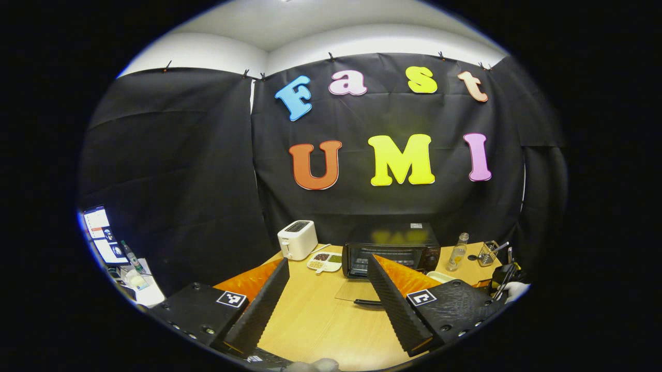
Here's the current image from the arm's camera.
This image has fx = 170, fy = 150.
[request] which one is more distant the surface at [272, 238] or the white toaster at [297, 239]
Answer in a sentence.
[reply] The surface at [272, 238] is further.
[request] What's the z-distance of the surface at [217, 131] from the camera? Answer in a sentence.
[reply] That's 724 mm.
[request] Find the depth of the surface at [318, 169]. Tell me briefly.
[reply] Estimated at 876 mm.
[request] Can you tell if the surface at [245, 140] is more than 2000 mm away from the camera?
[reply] no
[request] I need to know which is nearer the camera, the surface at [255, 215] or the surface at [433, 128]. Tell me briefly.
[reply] Looks like the surface at [433, 128].
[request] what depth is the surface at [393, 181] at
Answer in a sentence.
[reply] The camera is 776 mm from the surface at [393, 181].
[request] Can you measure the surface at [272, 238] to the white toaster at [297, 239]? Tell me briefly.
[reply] About 482 mm.
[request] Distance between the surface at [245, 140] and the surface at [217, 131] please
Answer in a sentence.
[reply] It's about 196 mm.
